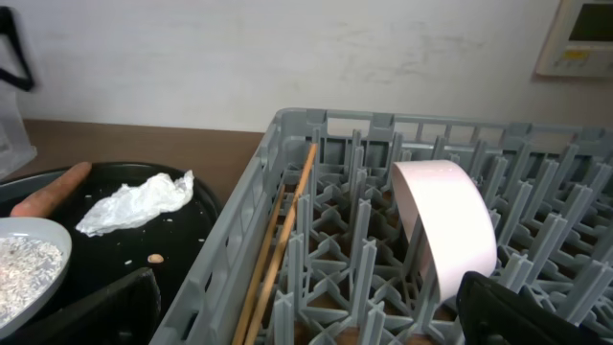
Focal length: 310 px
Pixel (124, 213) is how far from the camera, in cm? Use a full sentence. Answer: Looking through the camera, pixel (124, 213) is about 37.5 centimetres away.
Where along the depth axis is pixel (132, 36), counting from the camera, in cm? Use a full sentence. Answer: Pixel (132, 36) is at a depth of 57.2 centimetres.
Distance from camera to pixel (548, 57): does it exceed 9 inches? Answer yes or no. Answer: Yes
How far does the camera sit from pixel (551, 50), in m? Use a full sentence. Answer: In this image, the depth of pixel (551, 50) is roughly 0.510 metres.
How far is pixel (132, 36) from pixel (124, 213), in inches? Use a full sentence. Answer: Measured in 3D, the distance from pixel (132, 36) to pixel (124, 213) is 14.7 inches.
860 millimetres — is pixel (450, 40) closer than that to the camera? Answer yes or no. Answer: Yes
